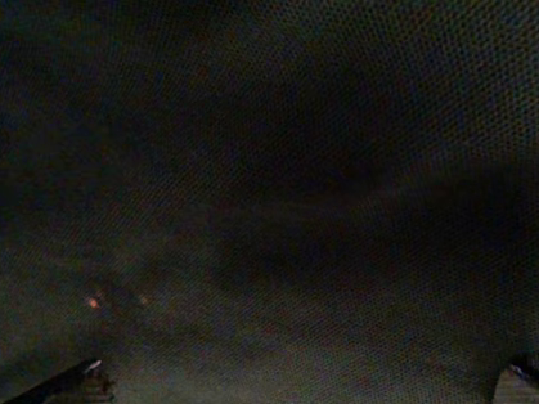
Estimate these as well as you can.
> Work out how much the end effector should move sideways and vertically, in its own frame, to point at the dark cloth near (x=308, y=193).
Move the gripper 1 millimetre right and 39 millimetres up.
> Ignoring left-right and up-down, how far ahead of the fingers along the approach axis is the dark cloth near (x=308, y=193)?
Still 19 millimetres.
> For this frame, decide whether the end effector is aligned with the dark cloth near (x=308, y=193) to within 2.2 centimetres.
no
